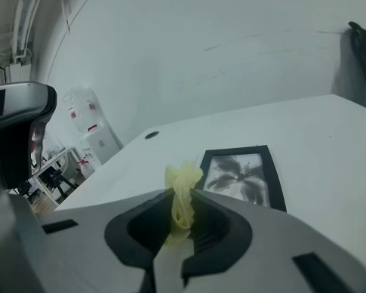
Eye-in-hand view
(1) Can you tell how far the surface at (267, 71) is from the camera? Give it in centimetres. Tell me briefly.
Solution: Close to 44.4 centimetres.
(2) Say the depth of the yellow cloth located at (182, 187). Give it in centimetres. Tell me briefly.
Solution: Maybe 10.5 centimetres.
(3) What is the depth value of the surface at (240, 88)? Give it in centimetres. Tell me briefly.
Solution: Approximately 54.4 centimetres.
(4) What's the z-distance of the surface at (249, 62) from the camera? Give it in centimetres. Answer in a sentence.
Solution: I'd estimate 45.0 centimetres.
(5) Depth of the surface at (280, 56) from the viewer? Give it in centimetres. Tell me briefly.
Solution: Approximately 36.8 centimetres.
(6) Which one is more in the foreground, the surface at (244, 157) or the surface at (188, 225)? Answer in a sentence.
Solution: That would be the surface at (188, 225).
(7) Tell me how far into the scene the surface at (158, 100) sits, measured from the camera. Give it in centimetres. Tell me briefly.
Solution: Looks like 75.1 centimetres.
